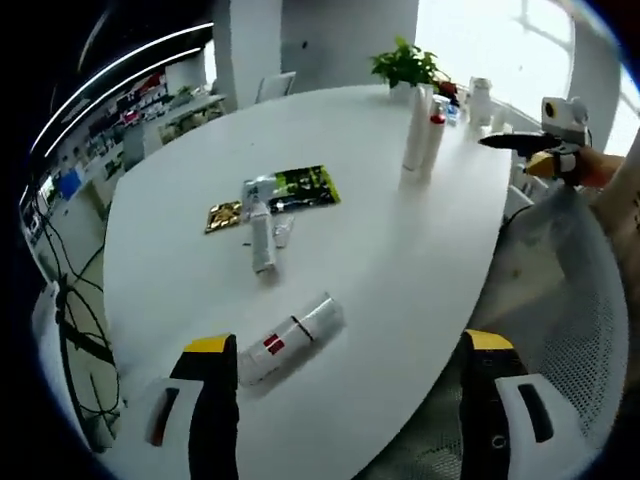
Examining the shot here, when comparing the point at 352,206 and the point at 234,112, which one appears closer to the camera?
the point at 352,206

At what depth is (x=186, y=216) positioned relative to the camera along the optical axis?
308mm

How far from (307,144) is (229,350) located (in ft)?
1.606

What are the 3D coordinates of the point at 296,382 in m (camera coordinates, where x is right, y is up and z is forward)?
(-0.042, -0.127, 0.165)

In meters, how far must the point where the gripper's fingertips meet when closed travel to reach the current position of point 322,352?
0.082

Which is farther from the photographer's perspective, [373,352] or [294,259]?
[294,259]

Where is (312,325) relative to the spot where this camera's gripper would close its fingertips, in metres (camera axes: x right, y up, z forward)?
(-0.023, -0.021, 0.054)

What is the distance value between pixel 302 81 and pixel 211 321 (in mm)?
3439

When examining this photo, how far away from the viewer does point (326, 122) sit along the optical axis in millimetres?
586

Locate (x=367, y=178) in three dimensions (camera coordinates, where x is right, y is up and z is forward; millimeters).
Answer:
(48, 122, 371)

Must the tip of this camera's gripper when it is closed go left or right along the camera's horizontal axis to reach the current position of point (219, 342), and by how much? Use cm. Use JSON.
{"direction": "left", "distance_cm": 5.8}

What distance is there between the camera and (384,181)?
0.366 metres

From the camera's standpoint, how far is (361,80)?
2.077 metres

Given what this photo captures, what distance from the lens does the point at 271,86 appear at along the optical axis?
0.926 m

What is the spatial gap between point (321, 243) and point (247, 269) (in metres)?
0.101

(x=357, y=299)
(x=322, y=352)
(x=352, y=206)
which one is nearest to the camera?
(x=322, y=352)

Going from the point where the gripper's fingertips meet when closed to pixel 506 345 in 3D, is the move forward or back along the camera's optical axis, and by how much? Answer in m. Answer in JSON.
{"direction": "back", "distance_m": 0.050}

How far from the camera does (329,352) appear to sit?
0.186 metres

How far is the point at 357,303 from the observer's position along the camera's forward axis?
22.0cm

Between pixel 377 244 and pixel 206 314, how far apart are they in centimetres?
23.1

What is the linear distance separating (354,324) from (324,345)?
0.123ft

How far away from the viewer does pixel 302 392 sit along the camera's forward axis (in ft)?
0.520

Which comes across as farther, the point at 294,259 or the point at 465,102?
the point at 465,102

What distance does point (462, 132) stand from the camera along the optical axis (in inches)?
25.01

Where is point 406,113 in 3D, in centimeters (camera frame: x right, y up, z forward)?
(26.9, 54.6, 72.2)

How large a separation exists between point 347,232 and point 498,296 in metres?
0.225

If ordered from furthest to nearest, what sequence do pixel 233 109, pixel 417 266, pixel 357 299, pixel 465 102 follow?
pixel 233 109, pixel 465 102, pixel 417 266, pixel 357 299
